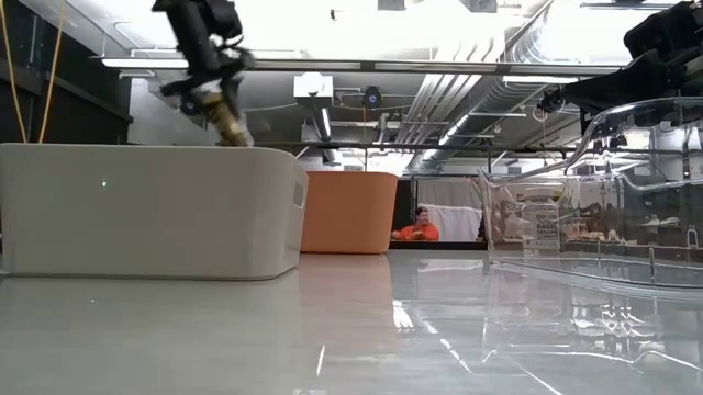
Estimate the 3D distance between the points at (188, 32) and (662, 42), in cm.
64.7
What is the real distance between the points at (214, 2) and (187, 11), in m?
0.077
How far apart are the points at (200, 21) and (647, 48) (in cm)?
63.6
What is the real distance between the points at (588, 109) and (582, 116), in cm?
9.2
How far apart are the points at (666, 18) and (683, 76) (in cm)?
7.5
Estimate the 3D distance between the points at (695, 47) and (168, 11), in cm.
70.4
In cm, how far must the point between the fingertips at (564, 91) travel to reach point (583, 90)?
1.7
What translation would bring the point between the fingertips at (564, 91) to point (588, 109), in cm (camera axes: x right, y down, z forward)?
2.9, 1.7, 0.6
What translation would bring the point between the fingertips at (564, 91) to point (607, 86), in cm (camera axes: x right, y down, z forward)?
3.6, -0.2, -1.3
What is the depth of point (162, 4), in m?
0.572
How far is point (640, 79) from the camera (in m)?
0.350
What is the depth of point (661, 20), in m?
0.353
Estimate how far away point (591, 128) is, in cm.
45.7
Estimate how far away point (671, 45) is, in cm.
35.4
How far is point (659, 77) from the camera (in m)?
0.336
